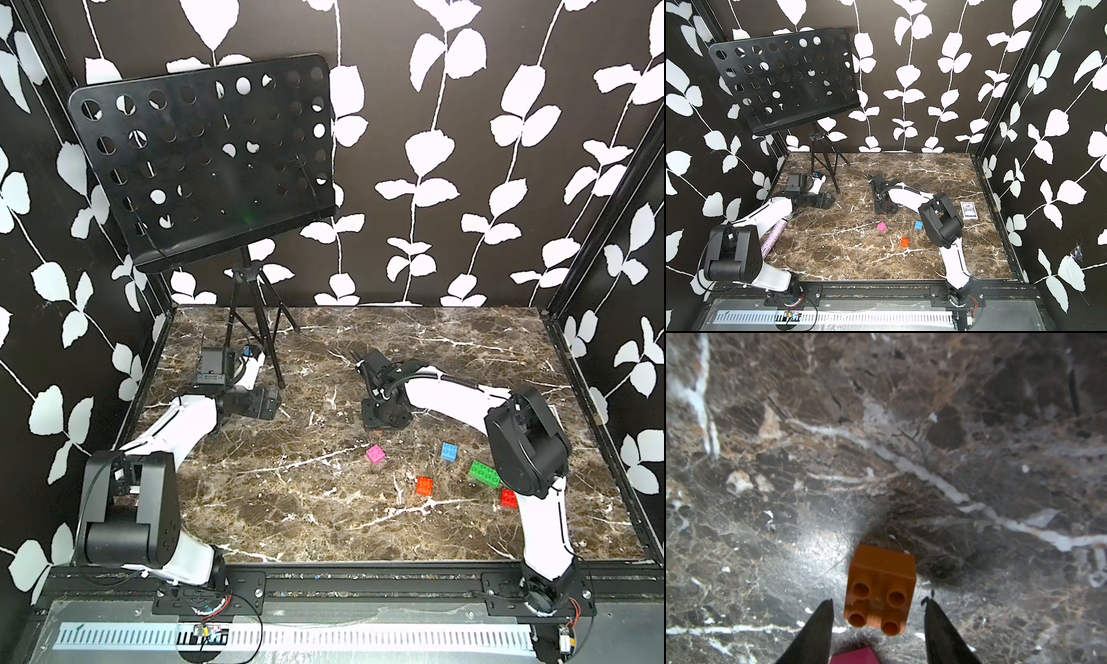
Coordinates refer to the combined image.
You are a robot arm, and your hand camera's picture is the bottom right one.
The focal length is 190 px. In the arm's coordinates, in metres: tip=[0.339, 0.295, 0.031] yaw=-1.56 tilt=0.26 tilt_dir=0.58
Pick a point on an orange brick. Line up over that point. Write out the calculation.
Orange brick: at (882, 571)
Spot straight below the gripper: (878, 608)
Offset right in the picture ≈ 0.003 m
Offset up in the picture ≈ 0.024 m
Picture right, in the arm's axes = (cos(yaw), sin(yaw)) = (cos(-1.56), sin(-1.56)) = (0.011, -1.000)
Picture up, in the arm's axes = (-sin(yaw), cos(yaw)) = (1.000, 0.011)
Move = offset right · picture right + offset up · picture up = 0.003 · (0.011, -1.000) + 0.024 · (1.000, 0.011) = (0.024, -0.003) m
New position = tip + move = (0.339, 0.295) + (0.024, -0.003) = (0.363, 0.292) m
Length of the move = √(0.024² + (-0.003)²) = 0.024 m
Lined up before moving (within 0.02 m)? 0.024 ≥ 0.02, so no
